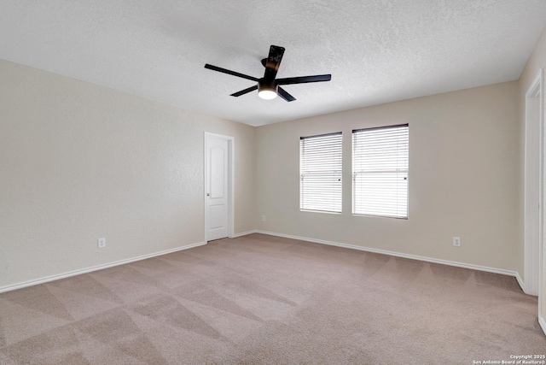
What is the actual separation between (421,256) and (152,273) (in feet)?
12.8

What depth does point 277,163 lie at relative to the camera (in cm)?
563

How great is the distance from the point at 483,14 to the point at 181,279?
393 centimetres

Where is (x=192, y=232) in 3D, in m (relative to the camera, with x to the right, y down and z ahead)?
(-1.50, 0.92, 4.69)

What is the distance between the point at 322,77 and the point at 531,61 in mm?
2193

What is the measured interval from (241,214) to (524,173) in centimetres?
462

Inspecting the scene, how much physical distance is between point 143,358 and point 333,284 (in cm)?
204

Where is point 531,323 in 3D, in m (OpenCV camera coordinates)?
(2.18, 1.19, 2.13)

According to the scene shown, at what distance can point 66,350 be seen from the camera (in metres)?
1.79

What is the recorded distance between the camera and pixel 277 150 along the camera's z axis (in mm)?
5633

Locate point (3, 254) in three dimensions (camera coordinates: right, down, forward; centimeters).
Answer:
(-291, 78, 273)

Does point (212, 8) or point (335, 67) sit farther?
point (335, 67)

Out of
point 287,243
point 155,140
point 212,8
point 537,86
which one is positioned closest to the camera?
point 212,8

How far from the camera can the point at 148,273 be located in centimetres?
331

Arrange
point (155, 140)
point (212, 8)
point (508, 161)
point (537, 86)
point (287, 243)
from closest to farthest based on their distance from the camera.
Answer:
point (212, 8), point (537, 86), point (508, 161), point (155, 140), point (287, 243)

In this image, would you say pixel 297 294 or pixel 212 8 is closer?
pixel 212 8

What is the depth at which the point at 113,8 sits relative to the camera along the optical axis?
6.37ft

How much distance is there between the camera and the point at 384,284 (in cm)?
299

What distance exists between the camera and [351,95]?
3.81m

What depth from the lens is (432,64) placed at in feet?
9.20

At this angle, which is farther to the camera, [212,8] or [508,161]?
[508,161]

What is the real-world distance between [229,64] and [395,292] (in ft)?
10.2

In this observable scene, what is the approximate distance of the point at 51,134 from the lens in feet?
10.1
